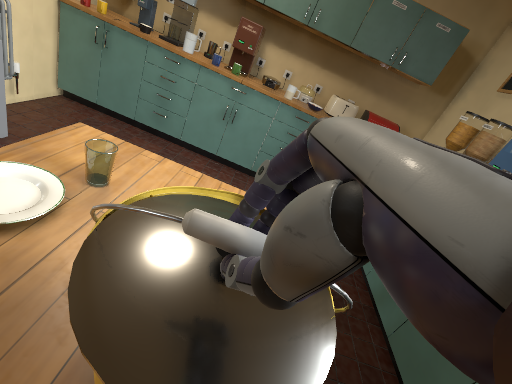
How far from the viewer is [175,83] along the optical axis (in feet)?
8.16

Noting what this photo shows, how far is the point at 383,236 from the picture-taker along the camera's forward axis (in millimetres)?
65

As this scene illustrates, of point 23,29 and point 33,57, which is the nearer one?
point 23,29

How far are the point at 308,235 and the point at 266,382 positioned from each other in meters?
0.17

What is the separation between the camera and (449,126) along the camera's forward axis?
2.71m

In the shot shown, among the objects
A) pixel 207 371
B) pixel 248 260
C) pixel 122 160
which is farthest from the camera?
pixel 122 160

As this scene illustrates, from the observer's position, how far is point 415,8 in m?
2.27

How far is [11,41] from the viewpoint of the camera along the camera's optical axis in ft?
6.31

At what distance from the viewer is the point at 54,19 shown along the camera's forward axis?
7.655ft

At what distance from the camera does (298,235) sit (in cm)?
8.7

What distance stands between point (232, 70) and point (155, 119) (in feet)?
3.02

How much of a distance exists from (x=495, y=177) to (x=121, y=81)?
301.1 cm

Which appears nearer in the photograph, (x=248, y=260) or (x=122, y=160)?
(x=248, y=260)

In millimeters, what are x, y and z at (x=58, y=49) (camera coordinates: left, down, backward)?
(1874, -1352, -2500)

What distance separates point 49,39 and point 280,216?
3.24m

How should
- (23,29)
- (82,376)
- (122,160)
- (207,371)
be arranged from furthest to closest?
(23,29) > (122,160) > (82,376) > (207,371)

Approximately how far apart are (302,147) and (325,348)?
203mm

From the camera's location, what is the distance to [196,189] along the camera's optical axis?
40.0 centimetres

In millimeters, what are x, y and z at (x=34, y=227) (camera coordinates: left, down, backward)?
(449, 72, -534)

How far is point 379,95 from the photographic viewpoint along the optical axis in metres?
2.89

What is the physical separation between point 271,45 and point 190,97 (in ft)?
3.44

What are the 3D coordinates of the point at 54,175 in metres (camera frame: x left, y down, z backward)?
(0.495, -0.041, -0.648)

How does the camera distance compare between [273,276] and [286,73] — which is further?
[286,73]
